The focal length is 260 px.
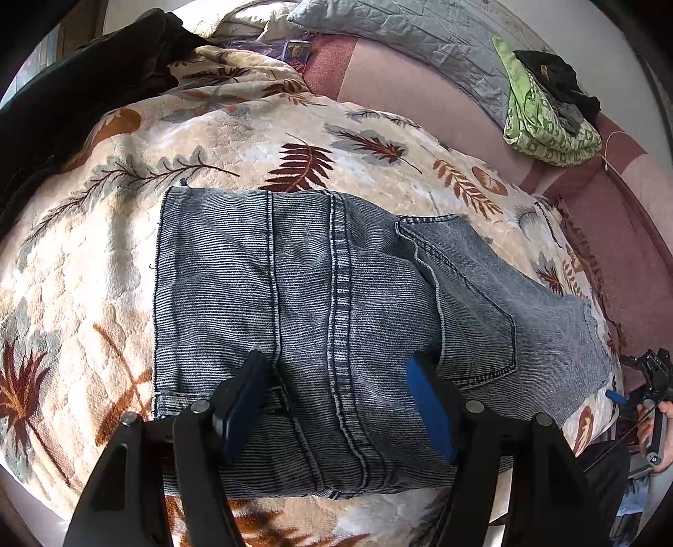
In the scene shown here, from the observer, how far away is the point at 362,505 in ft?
0.358

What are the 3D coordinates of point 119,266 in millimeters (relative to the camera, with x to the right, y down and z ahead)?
(-139, -15, 123)

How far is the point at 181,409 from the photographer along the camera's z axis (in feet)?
0.286

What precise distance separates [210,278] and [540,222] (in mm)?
715

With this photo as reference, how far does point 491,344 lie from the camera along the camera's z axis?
15.7 centimetres

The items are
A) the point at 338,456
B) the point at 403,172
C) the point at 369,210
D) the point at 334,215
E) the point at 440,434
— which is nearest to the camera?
the point at 440,434

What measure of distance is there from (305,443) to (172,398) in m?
0.060

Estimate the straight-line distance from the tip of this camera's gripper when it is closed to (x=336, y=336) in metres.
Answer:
0.014

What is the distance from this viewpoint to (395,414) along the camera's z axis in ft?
0.369

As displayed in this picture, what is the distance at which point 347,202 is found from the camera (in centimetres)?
16.7

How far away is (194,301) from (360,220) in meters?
0.110

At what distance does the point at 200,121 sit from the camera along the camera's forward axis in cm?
21.0

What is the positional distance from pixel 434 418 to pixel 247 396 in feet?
0.210

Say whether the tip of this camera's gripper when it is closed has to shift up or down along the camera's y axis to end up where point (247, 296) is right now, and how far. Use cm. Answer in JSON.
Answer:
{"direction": "up", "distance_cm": 3.2}

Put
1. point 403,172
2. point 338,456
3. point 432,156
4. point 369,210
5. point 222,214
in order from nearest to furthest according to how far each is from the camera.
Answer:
point 338,456 → point 222,214 → point 369,210 → point 403,172 → point 432,156

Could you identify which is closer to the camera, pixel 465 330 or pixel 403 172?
pixel 465 330

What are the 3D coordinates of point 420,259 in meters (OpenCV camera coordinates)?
(0.057, -0.020, 0.167)

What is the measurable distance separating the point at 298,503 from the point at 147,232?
0.197 meters

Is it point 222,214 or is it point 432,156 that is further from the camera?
point 432,156

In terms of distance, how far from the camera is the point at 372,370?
11.9cm

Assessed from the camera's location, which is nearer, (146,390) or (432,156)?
(146,390)

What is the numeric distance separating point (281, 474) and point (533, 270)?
0.433m

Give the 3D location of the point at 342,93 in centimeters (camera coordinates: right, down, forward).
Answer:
(1.6, -45.4, 47.1)

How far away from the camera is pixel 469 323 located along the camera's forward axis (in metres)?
0.155

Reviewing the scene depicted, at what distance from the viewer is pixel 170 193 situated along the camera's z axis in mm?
126

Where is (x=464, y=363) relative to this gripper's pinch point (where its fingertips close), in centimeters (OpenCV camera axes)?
(7.8, 1.0, 0.7)

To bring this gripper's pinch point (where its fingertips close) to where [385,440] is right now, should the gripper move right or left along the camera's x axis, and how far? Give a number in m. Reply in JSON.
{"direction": "right", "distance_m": 0.024}
